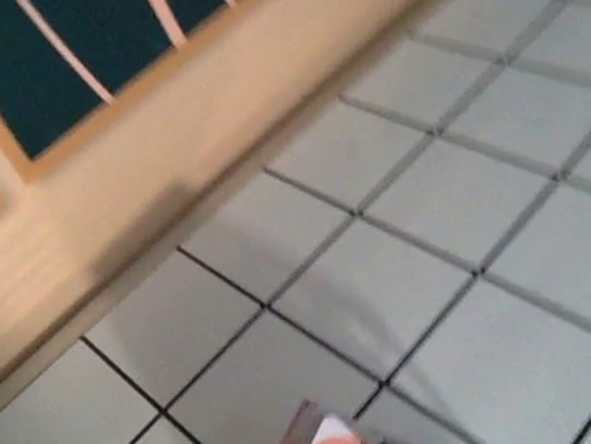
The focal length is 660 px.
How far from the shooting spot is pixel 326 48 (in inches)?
24.10

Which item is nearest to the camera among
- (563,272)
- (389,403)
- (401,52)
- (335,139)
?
(389,403)

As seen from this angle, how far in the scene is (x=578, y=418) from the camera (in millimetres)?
362

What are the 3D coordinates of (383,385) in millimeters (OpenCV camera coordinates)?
(52, 98, 396)

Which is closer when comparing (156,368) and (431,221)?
(156,368)

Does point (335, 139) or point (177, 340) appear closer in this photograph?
point (177, 340)

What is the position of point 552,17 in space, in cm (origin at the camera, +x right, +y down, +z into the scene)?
(22.0, -17.6, 60.0)

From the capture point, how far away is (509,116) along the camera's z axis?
1.734 feet

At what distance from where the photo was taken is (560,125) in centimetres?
51.2

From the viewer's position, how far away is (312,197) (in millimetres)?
513

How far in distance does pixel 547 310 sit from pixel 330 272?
13.8 cm

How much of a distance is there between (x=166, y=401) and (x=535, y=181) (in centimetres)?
29.6

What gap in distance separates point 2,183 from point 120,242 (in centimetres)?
11.6

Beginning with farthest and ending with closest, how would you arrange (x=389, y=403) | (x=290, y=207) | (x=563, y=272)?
1. (x=290, y=207)
2. (x=563, y=272)
3. (x=389, y=403)

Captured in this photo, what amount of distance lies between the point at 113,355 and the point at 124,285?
62 mm

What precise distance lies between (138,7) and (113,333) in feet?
0.76

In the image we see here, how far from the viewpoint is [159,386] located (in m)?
0.42

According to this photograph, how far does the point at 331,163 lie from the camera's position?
0.53 metres

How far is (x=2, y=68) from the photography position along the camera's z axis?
1.287 feet

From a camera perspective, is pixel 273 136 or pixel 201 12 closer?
pixel 201 12

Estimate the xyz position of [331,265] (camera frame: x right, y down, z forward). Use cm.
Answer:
(2.5, 3.1, 46.4)

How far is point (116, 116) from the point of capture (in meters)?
0.47

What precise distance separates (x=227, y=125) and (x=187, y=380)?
22.8cm
